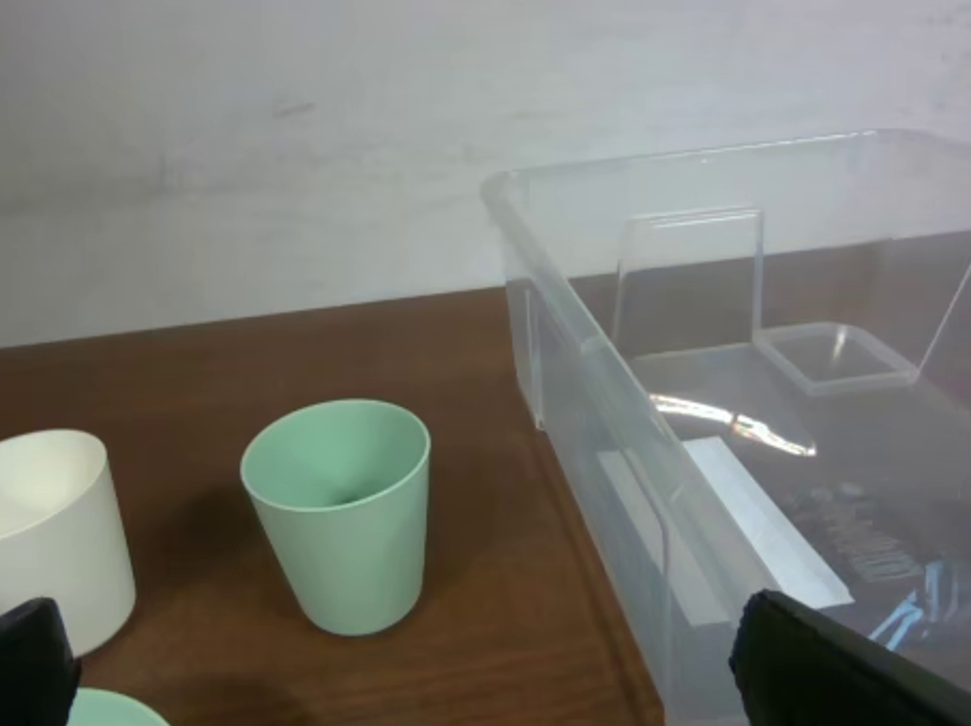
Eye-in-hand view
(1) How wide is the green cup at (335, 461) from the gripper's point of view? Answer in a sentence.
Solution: I'd estimate 2.6 inches.
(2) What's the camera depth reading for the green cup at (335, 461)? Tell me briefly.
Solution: 13.0 inches.
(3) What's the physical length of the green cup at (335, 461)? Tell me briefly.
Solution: 4.0 inches, roughly.
